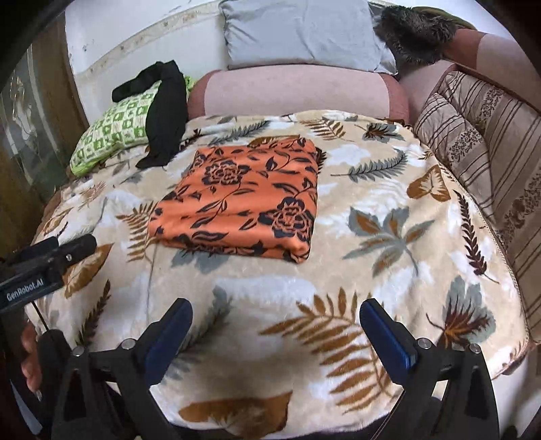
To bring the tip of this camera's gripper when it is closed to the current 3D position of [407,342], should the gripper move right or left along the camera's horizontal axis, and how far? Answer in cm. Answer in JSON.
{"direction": "right", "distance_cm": 5.2}

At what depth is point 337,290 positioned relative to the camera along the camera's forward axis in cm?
23.9

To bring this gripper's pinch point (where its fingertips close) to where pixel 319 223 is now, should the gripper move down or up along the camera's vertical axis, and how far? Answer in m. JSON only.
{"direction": "up", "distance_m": 0.058}

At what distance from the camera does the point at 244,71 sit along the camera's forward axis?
1.856 ft

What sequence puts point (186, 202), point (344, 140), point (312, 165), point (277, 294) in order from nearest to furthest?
point (277, 294), point (186, 202), point (312, 165), point (344, 140)

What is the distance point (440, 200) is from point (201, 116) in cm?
74.2

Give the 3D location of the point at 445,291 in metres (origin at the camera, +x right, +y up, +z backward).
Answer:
(0.234, -0.073, -0.205)

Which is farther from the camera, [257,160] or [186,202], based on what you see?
[257,160]

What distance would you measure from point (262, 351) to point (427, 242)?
280 mm

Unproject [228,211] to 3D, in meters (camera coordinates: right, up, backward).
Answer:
(-0.064, 0.037, -0.283)

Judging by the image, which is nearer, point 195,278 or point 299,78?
point 195,278

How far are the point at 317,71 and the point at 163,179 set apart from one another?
60.4cm

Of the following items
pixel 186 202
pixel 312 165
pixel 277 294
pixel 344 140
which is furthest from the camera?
pixel 344 140

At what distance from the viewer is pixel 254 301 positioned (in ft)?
0.79

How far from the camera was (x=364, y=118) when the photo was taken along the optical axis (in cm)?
53.8

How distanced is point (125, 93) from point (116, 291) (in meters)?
0.75

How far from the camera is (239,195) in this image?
0.29 m

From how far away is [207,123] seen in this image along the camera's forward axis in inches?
23.00

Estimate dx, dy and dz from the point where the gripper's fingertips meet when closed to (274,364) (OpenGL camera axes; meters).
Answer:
(0.000, -0.095, -0.059)

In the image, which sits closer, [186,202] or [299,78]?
[186,202]

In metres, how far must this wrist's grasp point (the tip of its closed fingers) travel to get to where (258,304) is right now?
0.12

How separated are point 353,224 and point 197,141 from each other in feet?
1.68

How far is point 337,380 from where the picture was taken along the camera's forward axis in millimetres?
171

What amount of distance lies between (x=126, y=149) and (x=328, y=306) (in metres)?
0.77

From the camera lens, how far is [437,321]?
0.602 ft

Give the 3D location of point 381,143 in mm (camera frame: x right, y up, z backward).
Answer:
(298, 263, -478)

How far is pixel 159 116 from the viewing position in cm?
49.9
